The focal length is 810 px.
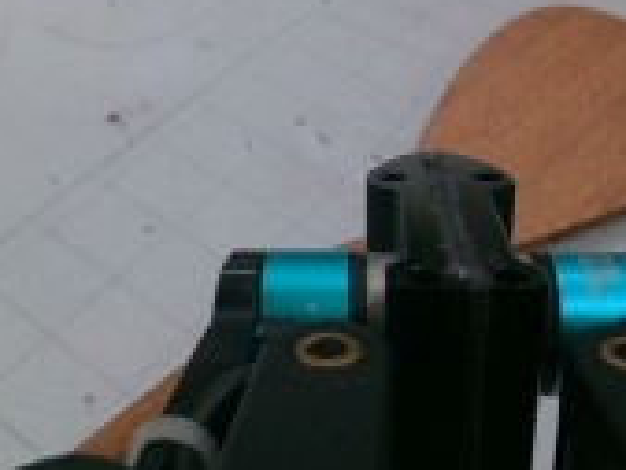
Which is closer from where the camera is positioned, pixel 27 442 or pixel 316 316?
pixel 316 316

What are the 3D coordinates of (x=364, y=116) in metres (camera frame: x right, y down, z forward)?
(0.015, -0.035, 0.232)

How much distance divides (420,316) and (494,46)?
19.8 centimetres

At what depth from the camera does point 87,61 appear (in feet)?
0.808

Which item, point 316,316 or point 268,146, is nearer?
point 316,316

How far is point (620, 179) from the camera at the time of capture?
209 mm

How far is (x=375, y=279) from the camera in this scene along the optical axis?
0.242ft

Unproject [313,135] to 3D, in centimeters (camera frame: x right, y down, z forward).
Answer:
(0.0, -2.8, 22.6)

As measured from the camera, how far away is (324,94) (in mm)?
238

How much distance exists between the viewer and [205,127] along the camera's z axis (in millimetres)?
228

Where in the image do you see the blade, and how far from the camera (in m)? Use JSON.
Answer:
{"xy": [587, 112], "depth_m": 0.227}

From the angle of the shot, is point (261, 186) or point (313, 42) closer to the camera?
point (261, 186)

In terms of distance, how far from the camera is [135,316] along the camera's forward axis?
0.612 feet

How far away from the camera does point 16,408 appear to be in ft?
0.563

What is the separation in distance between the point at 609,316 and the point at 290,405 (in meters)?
0.033

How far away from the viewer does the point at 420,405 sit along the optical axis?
0.070 meters

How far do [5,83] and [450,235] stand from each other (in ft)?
0.648

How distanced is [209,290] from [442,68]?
0.352 ft
